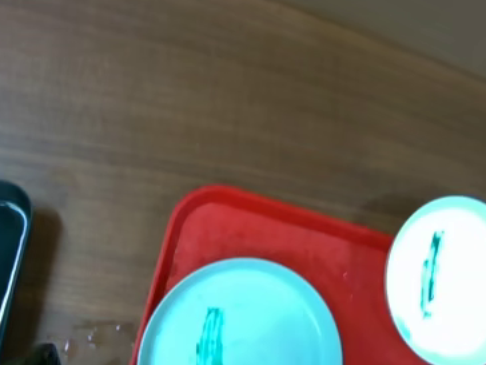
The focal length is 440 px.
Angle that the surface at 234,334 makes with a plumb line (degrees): 88 degrees
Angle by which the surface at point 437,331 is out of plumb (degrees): 87 degrees
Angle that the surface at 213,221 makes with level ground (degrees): 1 degree
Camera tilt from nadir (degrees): 23 degrees
